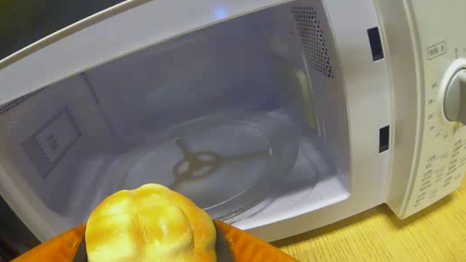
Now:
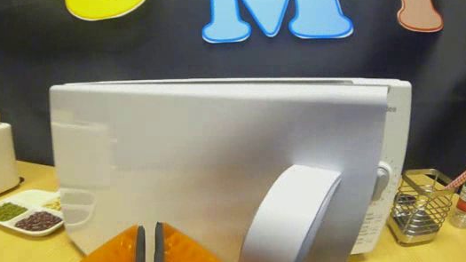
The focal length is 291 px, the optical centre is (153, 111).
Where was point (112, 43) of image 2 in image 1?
[23, 17]
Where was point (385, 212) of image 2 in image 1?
out of view
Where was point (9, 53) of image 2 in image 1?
out of view
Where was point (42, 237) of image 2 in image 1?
out of view
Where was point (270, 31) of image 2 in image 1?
out of view
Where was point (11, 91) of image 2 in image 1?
out of view
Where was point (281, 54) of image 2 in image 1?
out of view
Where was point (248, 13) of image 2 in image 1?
out of view
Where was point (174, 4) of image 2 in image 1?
out of view
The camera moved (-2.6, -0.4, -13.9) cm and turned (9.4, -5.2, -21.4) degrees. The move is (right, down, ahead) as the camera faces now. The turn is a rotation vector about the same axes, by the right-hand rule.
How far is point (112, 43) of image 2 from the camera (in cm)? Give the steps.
Match in image 1: (23, 17)
Lens distortion: too large to triangulate
Depth by eye ≈ 69.4 cm
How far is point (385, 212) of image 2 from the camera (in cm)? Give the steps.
Match in image 1: out of view, so can't triangulate
Depth by eye ≈ 21.5 cm
